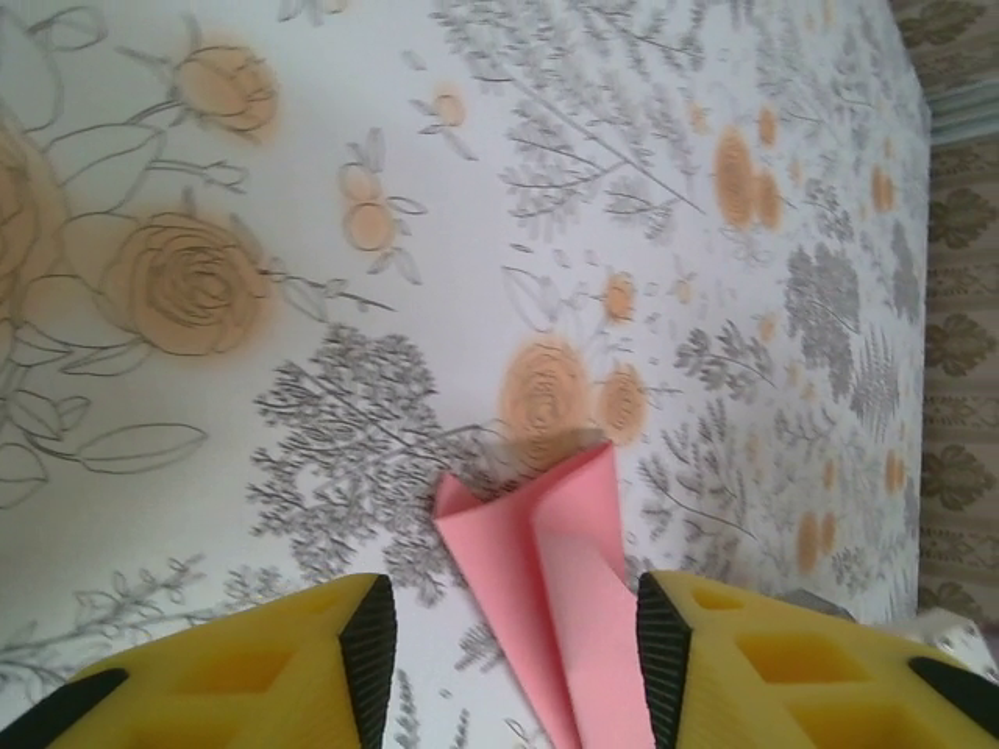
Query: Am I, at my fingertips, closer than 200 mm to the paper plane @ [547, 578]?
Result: Yes
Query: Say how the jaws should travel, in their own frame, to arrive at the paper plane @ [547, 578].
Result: Right by 10 mm; down by 53 mm; forward by 59 mm
